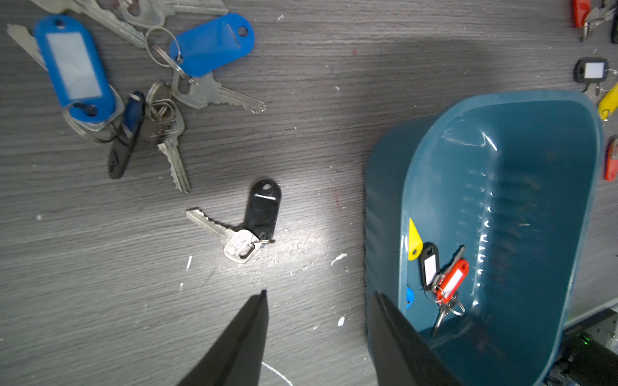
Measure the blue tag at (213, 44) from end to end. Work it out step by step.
Real span: about 4.4 cm
Opposite edges: (182, 59), (251, 26)
Span in pixels = sqrt((251 - 182)^2 + (59 - 26)^2) = 76 px
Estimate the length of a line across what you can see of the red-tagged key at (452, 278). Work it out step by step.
Real span: about 4.7 cm
Opposite edges: (438, 300), (465, 260)
Span in pixels = sqrt((465 - 438)^2 + (300 - 260)^2) = 48 px
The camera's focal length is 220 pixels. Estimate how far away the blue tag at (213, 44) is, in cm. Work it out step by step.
Depth = focal length * real span / span in pixels = 220 * 4.4 / 76 = 12.7 cm
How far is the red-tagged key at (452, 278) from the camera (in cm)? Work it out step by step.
Depth = focal length * real span / span in pixels = 220 * 4.7 / 48 = 21.5 cm
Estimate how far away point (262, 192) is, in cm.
15.1
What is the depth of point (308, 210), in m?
0.167
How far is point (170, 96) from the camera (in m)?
0.126
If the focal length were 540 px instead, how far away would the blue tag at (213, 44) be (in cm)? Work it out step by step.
Depth = focal length * real span / span in pixels = 540 * 4.4 / 76 = 31.3 cm
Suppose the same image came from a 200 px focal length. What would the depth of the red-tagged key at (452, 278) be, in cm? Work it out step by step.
Depth = focal length * real span / span in pixels = 200 * 4.7 / 48 = 19.6 cm
